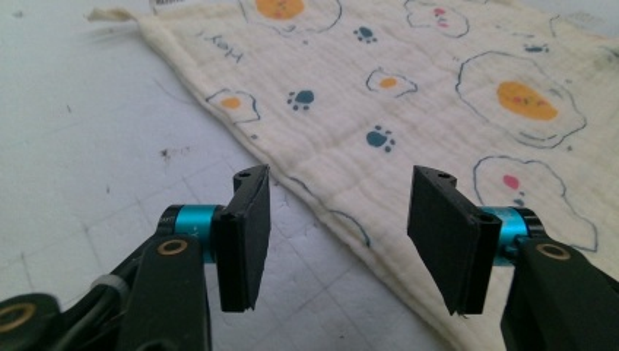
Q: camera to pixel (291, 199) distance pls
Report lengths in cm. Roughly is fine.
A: Roughly 14 cm.
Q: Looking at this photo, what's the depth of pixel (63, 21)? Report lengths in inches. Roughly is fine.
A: Pixel (63, 21) sits about 8 in away.
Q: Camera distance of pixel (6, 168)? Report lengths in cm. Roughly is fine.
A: 13 cm from the camera.
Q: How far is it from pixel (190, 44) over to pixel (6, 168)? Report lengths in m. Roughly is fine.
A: 0.11 m
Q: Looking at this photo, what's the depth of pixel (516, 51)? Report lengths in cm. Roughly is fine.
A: Looks like 23 cm.
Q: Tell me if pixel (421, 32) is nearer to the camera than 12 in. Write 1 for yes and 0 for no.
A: 1
